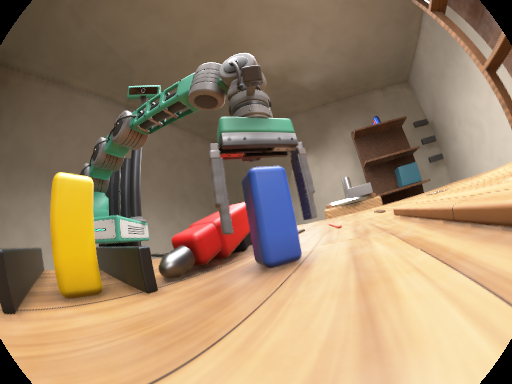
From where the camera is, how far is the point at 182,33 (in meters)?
1.29

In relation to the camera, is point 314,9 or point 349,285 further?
point 314,9

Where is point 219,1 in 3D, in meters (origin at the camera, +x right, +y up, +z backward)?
(-0.364, 1.902, -1.006)

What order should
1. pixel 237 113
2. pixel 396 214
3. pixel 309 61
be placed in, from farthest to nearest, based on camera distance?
pixel 309 61 → pixel 396 214 → pixel 237 113

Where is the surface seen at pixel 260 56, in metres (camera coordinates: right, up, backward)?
(0.060, 1.801, -1.884)

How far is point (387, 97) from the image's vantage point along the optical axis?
2.49 meters

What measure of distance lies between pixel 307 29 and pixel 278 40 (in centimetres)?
40.4

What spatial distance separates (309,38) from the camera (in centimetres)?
160.5

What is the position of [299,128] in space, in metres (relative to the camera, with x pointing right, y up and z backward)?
(0.878, 1.282, -3.358)

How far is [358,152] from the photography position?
2.50m

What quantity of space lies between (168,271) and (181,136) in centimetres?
347.6

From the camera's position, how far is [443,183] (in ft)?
6.24

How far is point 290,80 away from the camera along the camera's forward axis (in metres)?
2.42

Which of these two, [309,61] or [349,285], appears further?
[309,61]

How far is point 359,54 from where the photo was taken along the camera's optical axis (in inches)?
70.77

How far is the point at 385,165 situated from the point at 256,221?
114.94 inches

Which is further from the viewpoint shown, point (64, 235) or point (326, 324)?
point (64, 235)

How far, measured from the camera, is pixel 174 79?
195.4cm

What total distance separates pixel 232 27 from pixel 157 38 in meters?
0.86

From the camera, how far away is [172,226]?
254.8 centimetres

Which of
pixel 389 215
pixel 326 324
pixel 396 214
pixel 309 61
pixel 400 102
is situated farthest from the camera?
pixel 400 102

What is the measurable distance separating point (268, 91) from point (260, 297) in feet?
10.09

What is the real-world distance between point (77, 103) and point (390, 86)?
5398 mm
